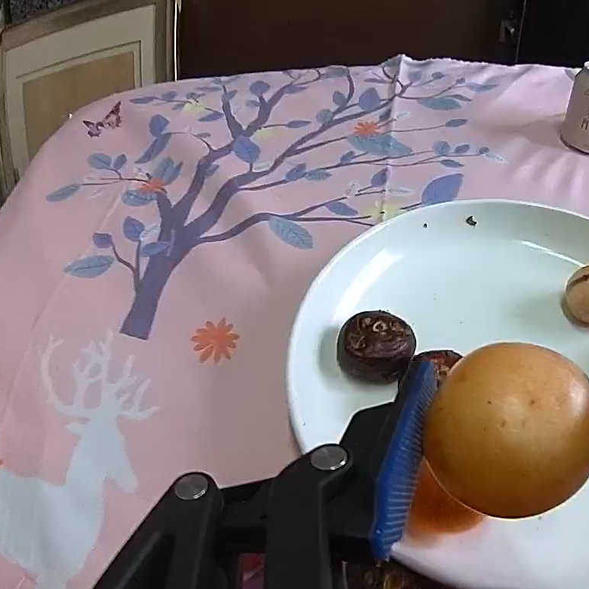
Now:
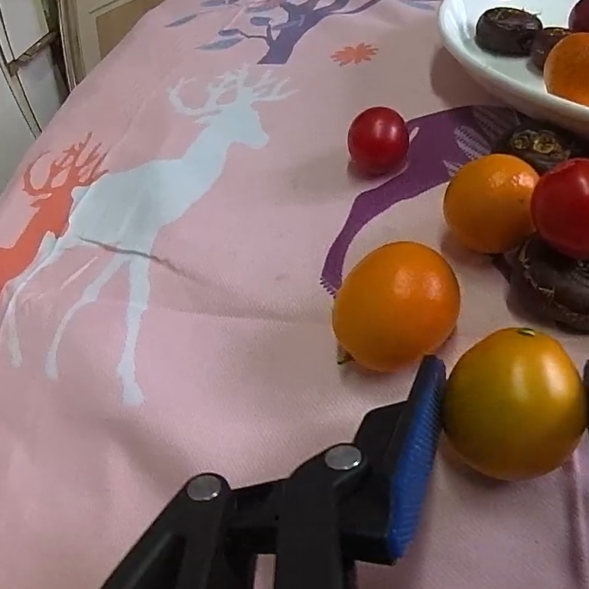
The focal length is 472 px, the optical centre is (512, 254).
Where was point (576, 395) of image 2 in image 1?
out of view
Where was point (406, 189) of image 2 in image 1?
hidden
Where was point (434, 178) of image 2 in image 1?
hidden
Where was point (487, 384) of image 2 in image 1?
out of view
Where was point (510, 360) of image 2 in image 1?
out of view
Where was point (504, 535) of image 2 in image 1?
out of view
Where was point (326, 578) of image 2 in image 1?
on the gripper
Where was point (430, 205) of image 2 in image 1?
out of view
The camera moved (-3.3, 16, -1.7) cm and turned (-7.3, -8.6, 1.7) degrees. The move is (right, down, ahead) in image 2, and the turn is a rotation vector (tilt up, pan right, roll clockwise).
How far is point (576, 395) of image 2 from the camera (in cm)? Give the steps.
In image 1: out of view, so can't triangulate
Depth by eye ≈ 10.8 cm
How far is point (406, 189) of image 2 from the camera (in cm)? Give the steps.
In image 1: hidden, so can't triangulate
Depth by eye ≈ 20.2 cm
